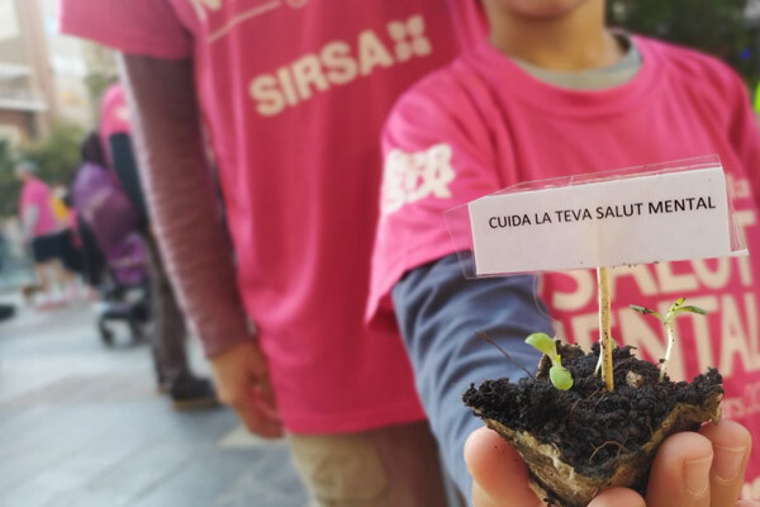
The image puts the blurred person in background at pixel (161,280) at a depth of 4.21m.
